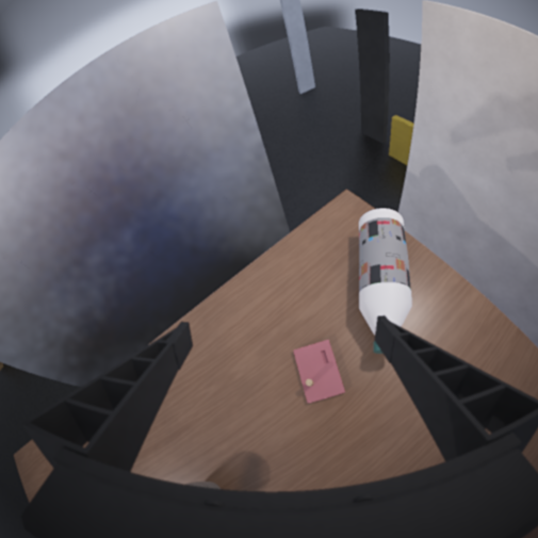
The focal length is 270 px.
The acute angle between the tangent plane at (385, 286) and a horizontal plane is 9°.
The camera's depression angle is 59°.
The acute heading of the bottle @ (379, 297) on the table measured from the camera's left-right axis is 81°.
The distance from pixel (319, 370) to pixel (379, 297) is 12.2 cm.
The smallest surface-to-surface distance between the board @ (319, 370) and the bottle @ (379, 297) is 5.2 cm.
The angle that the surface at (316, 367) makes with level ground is 0°.
